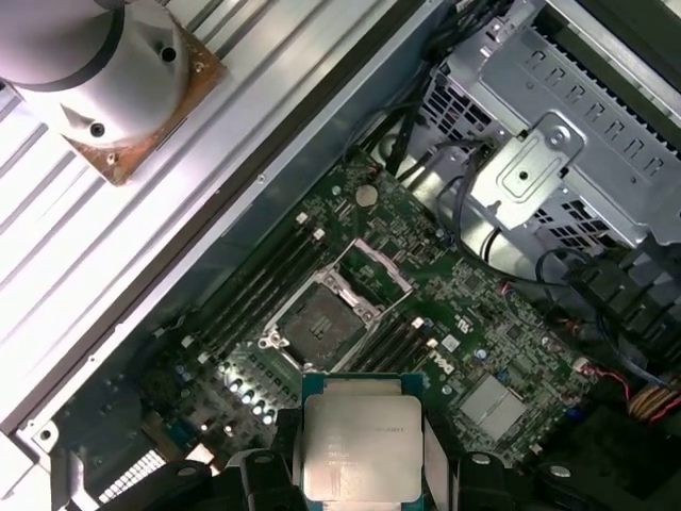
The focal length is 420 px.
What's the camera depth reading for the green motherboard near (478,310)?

37.9 centimetres

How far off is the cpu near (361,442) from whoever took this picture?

15.0 centimetres

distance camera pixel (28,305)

40.9 centimetres

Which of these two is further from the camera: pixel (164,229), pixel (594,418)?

pixel (164,229)

